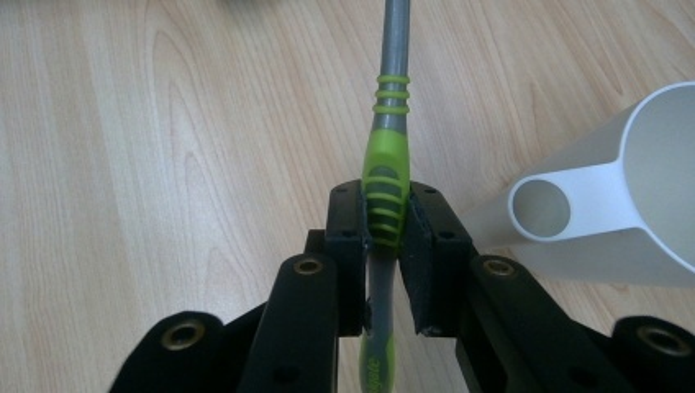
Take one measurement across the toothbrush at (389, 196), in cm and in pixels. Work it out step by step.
Real span ≈ 1.1 cm
Edge pixels: (364, 196), (406, 196)
Span in pixels = 406 - 364 = 42 px
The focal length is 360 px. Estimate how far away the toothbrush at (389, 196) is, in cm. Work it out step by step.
Distance from the camera = focal length * real span / span in pixels = 360 * 1.1 / 42 = 9.4 cm
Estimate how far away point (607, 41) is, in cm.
24.9
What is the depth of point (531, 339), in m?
0.054
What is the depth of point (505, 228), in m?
0.122
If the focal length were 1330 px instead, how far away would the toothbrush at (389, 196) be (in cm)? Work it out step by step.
Distance from the camera = focal length * real span / span in pixels = 1330 * 1.1 / 42 = 34.8 cm
